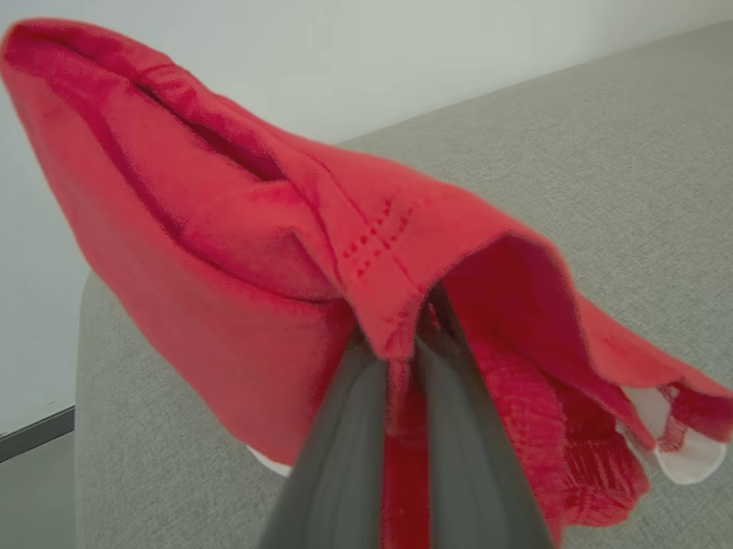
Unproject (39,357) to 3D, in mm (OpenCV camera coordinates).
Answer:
(-411, 105, 523)

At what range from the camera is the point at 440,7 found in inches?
14.76

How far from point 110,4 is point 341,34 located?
180 millimetres

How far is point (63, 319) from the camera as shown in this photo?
493 millimetres

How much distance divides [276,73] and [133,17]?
116 mm

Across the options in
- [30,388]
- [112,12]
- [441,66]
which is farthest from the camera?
[30,388]

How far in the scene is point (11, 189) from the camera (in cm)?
36.4

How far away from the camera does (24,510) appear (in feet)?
1.589

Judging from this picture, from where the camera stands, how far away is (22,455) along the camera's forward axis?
0.527 m

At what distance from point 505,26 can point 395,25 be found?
0.418ft

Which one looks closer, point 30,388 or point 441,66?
point 441,66

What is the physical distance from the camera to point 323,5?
0.341 meters

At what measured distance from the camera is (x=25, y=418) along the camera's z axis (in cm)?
58.2

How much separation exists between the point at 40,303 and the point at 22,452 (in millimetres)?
222

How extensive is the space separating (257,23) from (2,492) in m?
0.619

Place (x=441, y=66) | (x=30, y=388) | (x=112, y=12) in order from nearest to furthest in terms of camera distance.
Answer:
(x=112, y=12) → (x=441, y=66) → (x=30, y=388)

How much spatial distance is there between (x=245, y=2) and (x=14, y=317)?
42.6cm

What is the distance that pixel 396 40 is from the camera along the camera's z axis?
0.385 metres

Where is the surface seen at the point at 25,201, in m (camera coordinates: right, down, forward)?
(-0.311, -0.067, 0.376)

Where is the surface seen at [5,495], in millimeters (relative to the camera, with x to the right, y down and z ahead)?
(-439, 269, 498)

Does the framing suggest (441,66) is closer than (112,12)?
No

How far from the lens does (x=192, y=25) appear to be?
32.0cm
